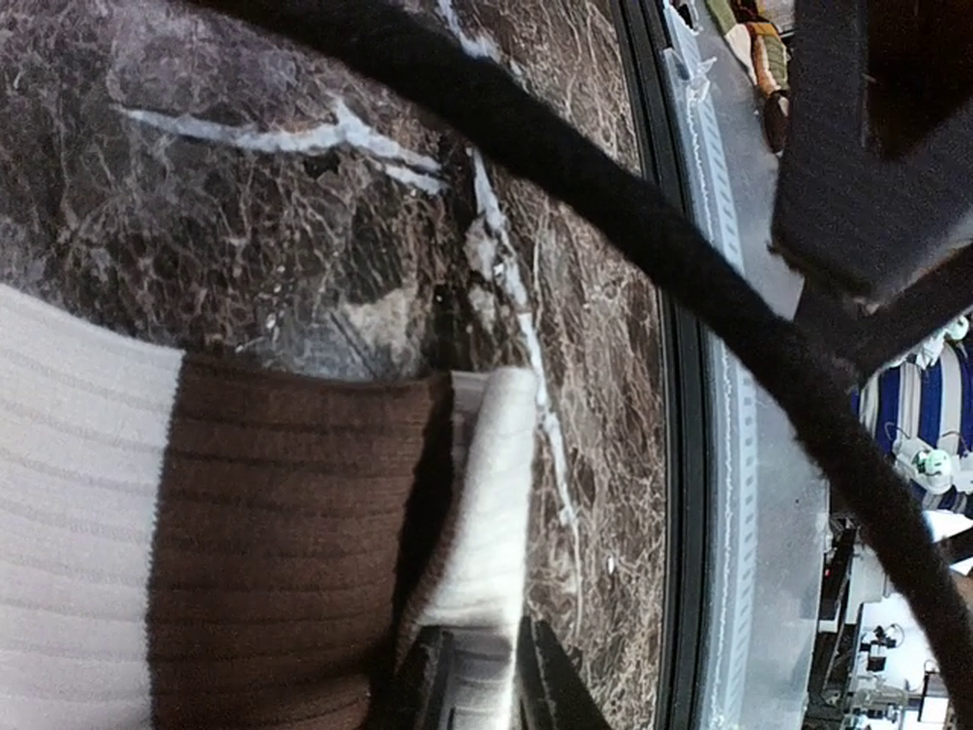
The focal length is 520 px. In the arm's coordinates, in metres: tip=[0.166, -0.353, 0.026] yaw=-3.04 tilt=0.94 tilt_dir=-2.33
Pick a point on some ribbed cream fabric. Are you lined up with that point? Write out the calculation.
Ribbed cream fabric: at (85, 394)
Spot straight below the gripper: (439, 627)
Error right in the image ~ -0.068 m
Error up in the image ~ 0.046 m
Image right, in the arm's axes = (cos(yaw), sin(yaw)) = (cos(-3.04), sin(-3.04)) = (-0.995, -0.101)
Image up, in the arm's axes = (-sin(yaw), cos(yaw)) = (0.101, -0.995)
Move = error right * image right + error up * image up = -0.068 * (-0.995, -0.101) + 0.046 * (0.101, -0.995) = (0.072, -0.039) m
New position = tip + move = (0.166, -0.353) + (0.072, -0.039) = (0.238, -0.392) m
Length of the move = sqrt(0.072**2 + (-0.039)**2) = 0.082 m
Lined up (within 0.02 m)? 0.082 >= 0.02, so no
